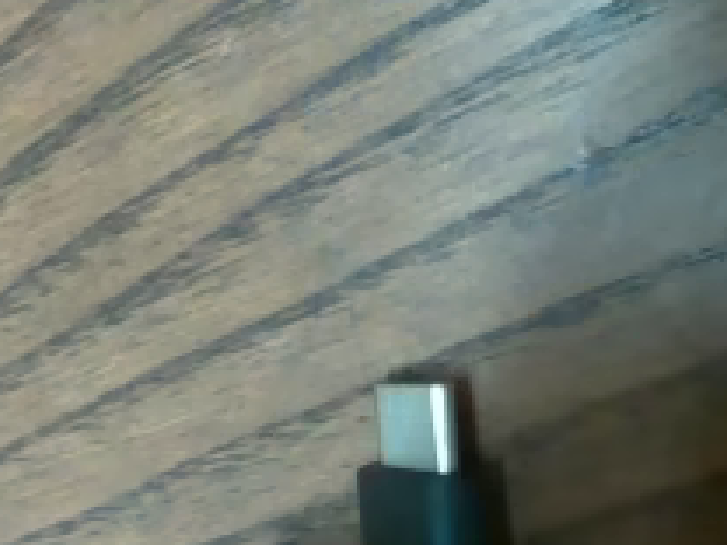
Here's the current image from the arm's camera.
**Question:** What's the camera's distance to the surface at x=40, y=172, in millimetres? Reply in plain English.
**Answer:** I'd estimate 110 mm.

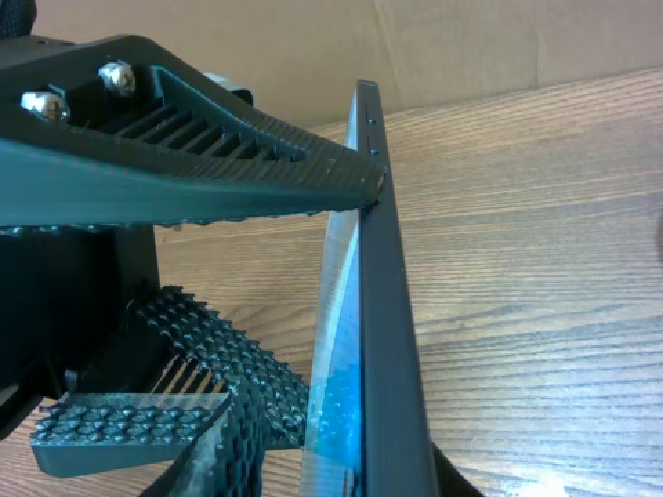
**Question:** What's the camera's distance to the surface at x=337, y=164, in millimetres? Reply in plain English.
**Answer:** I'd estimate 91 mm.

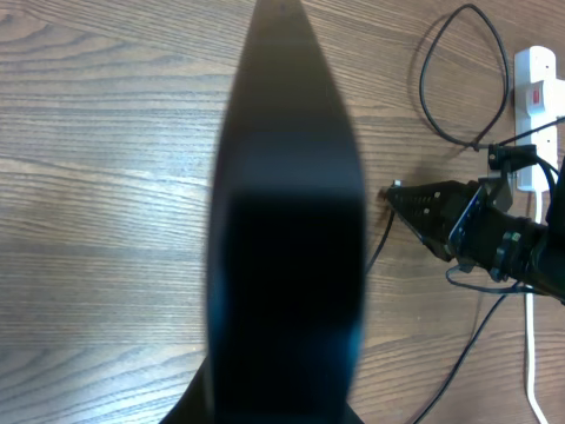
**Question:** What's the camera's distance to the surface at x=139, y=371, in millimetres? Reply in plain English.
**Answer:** I'd estimate 349 mm.

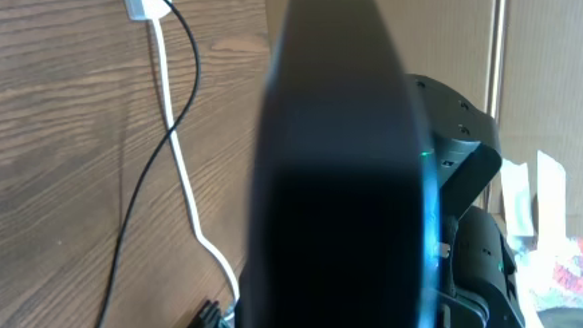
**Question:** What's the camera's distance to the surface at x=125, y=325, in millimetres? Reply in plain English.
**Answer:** I'd estimate 488 mm.

